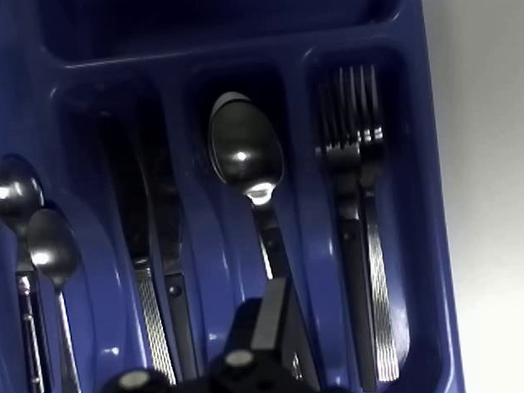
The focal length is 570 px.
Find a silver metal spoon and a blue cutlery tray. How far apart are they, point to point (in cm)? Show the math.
Silver metal spoon: at (15, 183), depth ≈ 34.9 cm
Blue cutlery tray: at (60, 23), depth ≈ 33.0 cm
Offset across the image ≈ 9.7 cm
Depth offset = 34.9 - 33.0 = 1.9 cm
Distance = sqrt(offset across the image^2 + depth offset^2) = sqrt(9.7^2 + 1.9^2) = 9.9 cm
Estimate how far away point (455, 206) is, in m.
0.371
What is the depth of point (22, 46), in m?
0.312
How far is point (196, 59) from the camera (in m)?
0.315
